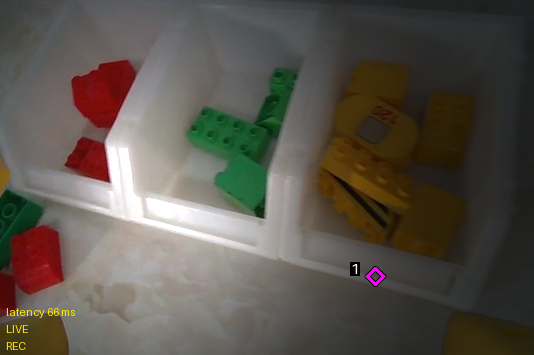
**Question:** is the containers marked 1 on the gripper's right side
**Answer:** Yes

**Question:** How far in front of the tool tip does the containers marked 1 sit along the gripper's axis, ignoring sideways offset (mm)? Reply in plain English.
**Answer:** 127 mm or so.

